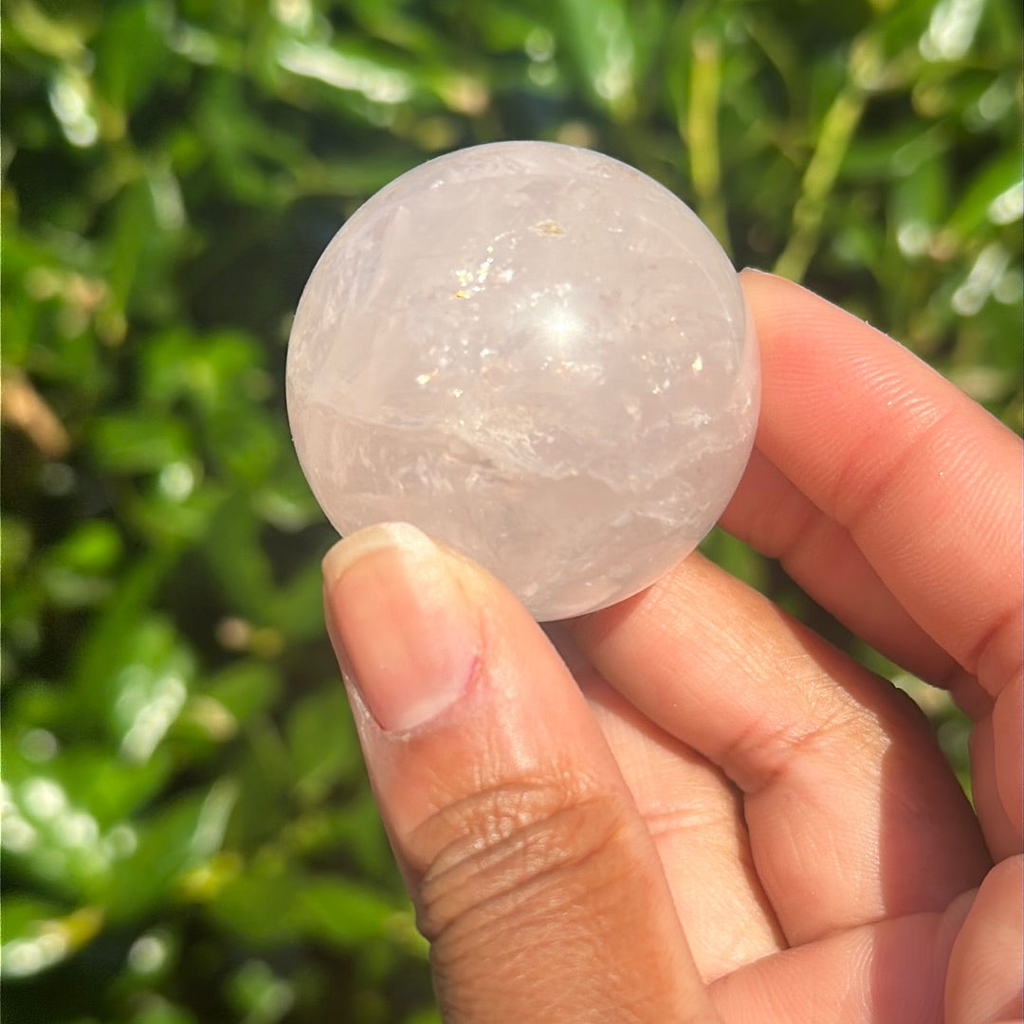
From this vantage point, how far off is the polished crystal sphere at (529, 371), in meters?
0.135 meters
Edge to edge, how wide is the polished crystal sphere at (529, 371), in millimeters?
42 millimeters
